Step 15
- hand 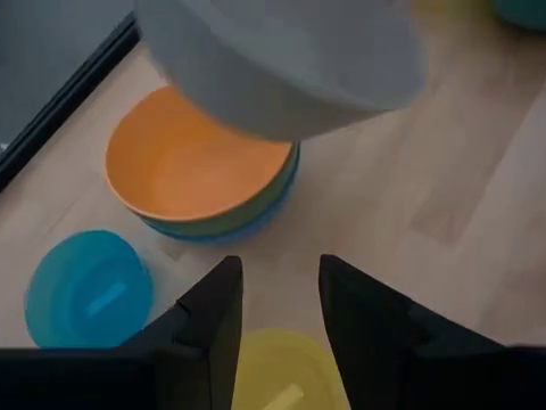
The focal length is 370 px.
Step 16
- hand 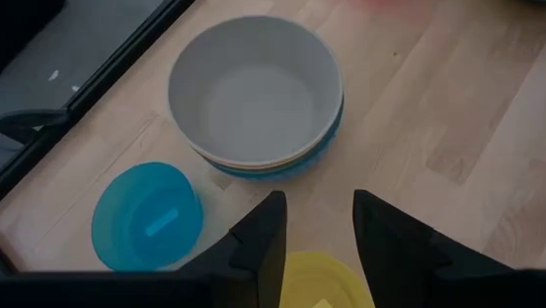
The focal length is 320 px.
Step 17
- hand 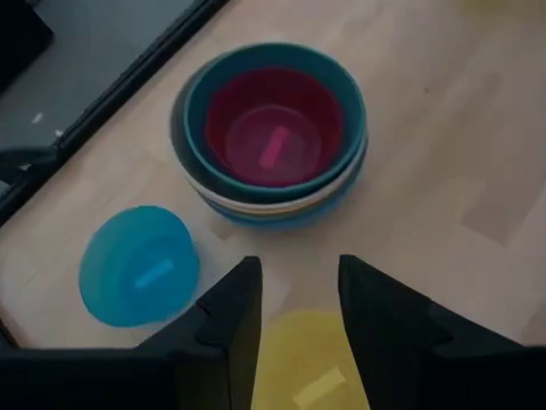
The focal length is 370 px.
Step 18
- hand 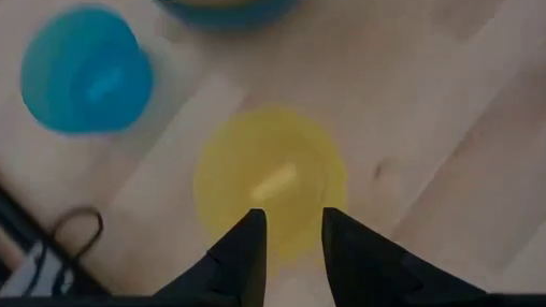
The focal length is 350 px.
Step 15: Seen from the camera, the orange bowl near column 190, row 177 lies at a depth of 35 cm.
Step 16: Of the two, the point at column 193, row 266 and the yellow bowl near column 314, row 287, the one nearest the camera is the point at column 193, row 266.
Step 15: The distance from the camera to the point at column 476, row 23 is 44 cm.
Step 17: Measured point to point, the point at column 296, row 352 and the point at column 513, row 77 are 36 cm apart.
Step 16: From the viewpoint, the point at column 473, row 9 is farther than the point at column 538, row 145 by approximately 8 cm.
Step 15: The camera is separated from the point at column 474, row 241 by 34 cm.
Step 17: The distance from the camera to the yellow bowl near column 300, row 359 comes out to 32 cm.
